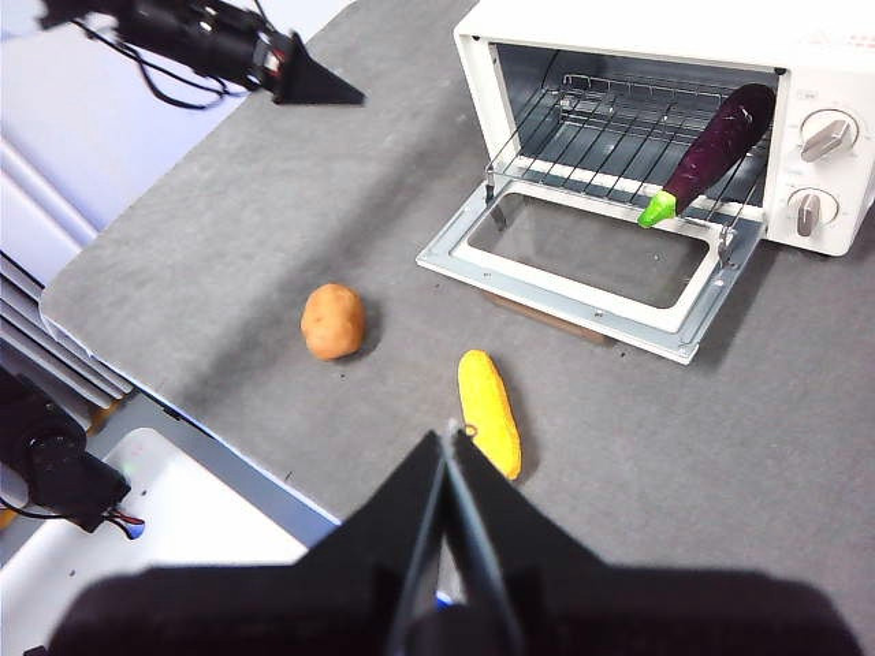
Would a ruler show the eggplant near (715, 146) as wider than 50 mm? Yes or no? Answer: no
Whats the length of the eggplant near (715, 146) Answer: 139 mm
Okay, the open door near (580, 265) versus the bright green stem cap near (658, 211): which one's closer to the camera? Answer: the bright green stem cap
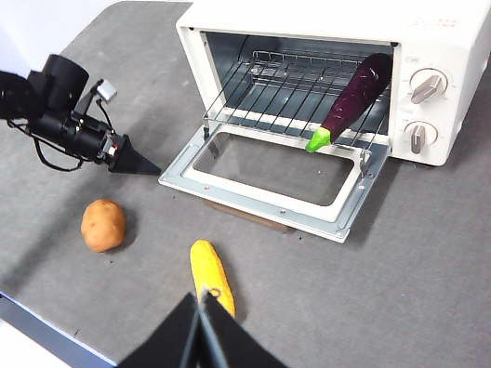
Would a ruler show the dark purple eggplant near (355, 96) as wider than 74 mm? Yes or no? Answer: no
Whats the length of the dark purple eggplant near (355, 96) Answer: 139 mm
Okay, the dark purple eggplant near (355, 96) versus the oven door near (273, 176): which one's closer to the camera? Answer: the dark purple eggplant
